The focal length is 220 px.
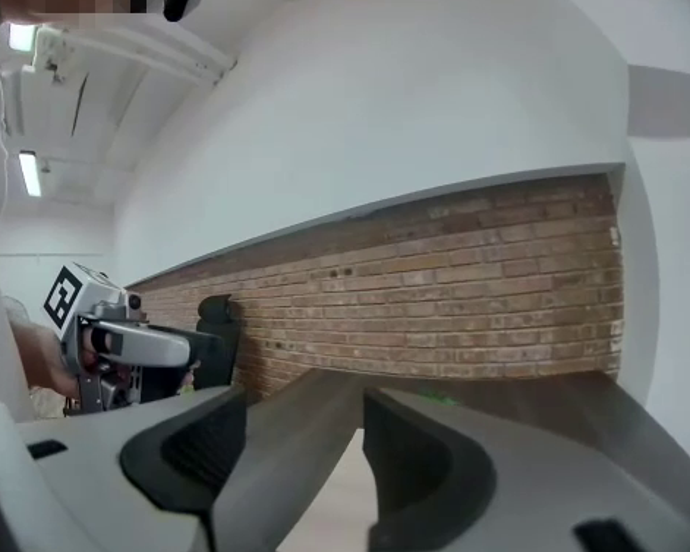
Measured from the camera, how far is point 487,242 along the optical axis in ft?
2.404

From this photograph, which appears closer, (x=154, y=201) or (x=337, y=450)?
(x=337, y=450)

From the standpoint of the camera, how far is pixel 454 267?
78.1 centimetres

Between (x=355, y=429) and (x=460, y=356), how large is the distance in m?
0.472

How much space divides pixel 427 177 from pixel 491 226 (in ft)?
0.935

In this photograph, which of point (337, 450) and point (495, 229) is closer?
point (337, 450)

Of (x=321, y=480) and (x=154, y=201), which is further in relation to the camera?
(x=154, y=201)

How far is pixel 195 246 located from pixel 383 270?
121.7 cm

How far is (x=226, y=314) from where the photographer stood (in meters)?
1.124

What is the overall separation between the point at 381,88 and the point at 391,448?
102.6 cm

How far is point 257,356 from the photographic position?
1.213 metres

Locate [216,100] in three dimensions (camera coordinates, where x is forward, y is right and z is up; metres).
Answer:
(1.183, -0.865, 1.296)

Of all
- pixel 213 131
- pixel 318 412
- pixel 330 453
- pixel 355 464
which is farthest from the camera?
pixel 213 131

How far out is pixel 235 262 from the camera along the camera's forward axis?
1.283 meters

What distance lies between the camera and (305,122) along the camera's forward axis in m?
0.867

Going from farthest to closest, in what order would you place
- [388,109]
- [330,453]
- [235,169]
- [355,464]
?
1. [235,169]
2. [388,109]
3. [330,453]
4. [355,464]

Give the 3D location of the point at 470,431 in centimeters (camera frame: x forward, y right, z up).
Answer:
(5.4, 3.9, -4.4)

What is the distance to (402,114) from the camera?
0.700 metres

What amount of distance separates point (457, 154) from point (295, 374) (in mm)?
1183

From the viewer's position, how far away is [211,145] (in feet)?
3.879

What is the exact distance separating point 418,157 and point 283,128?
654 millimetres

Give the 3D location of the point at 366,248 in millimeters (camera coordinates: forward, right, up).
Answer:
(922, 92, 115)

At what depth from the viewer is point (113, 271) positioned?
103.62 inches
